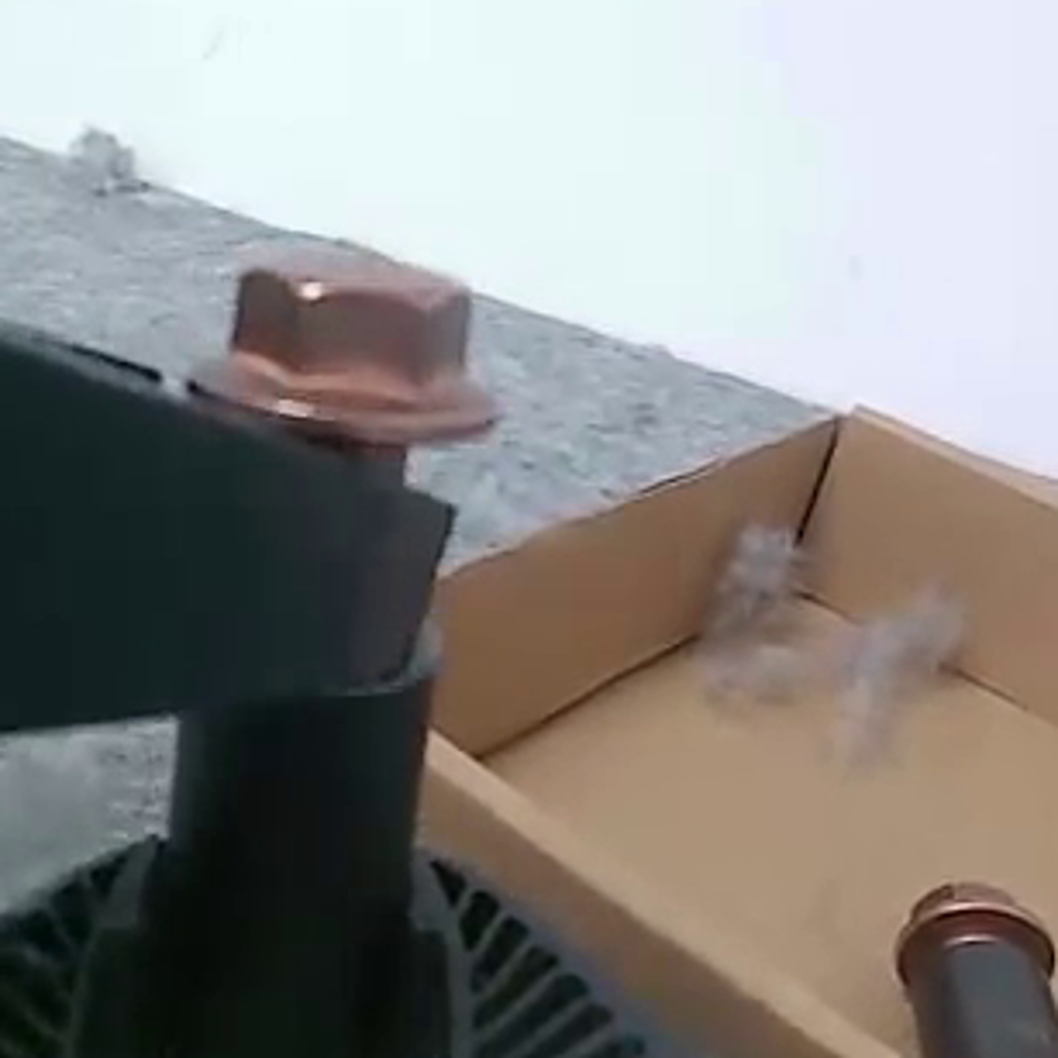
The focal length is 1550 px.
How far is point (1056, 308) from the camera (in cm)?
39.7
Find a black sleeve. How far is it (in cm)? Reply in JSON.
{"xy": [277, 835], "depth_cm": 11.4}
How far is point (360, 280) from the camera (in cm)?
10.5
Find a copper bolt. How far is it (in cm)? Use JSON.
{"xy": [342, 356], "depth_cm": 10.5}
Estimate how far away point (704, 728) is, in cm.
28.8
